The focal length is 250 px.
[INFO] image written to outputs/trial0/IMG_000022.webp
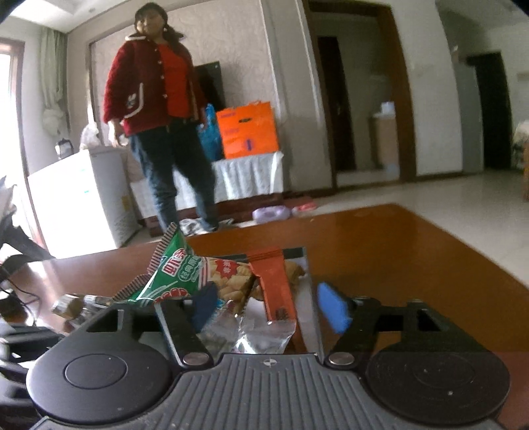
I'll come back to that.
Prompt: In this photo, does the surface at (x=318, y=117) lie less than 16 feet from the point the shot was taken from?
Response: Yep

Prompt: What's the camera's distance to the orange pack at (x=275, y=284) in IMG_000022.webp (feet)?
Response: 0.7

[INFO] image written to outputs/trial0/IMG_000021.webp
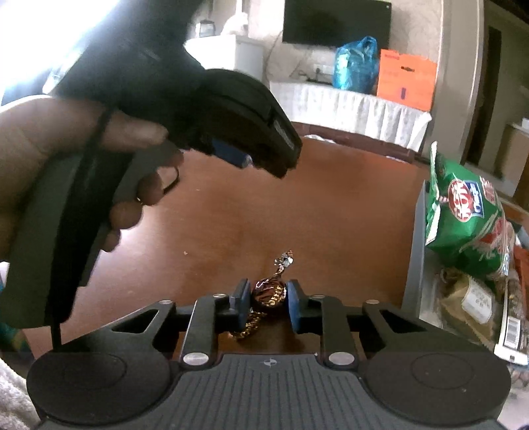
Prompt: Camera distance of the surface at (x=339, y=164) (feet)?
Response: 1.3

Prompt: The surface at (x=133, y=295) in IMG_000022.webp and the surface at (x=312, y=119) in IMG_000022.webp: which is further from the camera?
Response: surface at (x=312, y=119) in IMG_000022.webp

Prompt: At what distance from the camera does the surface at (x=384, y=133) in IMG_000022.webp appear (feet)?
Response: 9.2

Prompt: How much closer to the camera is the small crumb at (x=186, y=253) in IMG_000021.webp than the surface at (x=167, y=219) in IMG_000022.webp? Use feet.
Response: 3.6

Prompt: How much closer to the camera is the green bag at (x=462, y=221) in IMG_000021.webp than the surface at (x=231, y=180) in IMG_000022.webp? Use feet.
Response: 5.4

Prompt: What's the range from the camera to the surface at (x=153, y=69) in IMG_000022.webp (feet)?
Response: 3.1

